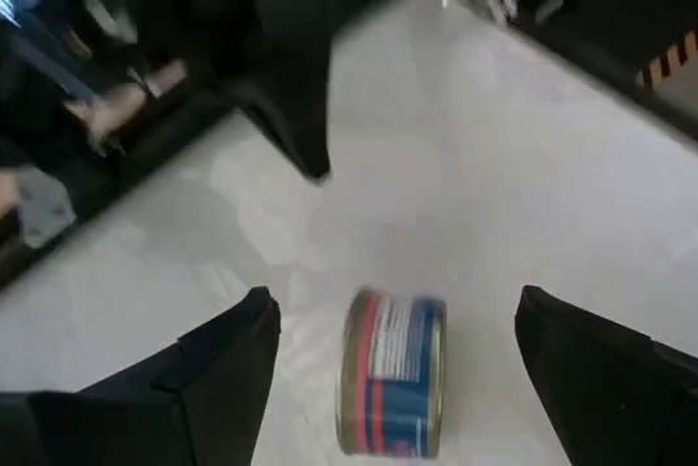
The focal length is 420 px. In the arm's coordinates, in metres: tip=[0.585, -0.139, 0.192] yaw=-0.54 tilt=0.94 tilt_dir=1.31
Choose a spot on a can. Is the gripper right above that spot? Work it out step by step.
Can: pixel (389, 386)
Spot straight below the gripper: (472, 405)
Error right in the image ≈ -0.024 m
Error up in the image ≈ -0.004 m
Image right, in the arm's axes = (cos(yaw), sin(yaw)) = (cos(-0.54), sin(-0.54)) = (0.858, -0.514)
Image up, in the arm's axes = (-sin(yaw), cos(yaw)) = (0.514, 0.858)
Move = error right × image right + error up × image up = -0.024 × (0.858, -0.514) + (-0.004) × (0.514, 0.858) = (-0.023, 0.009) m
Target = tip + move = (0.585, -0.139) + (-0.023, 0.009) = (0.562, -0.130) m
Length of the move = √((-0.023)² + 0.009²) = 0.025 m
Lined up (within 0.02 m)? 0.025 ≥ 0.02, so no
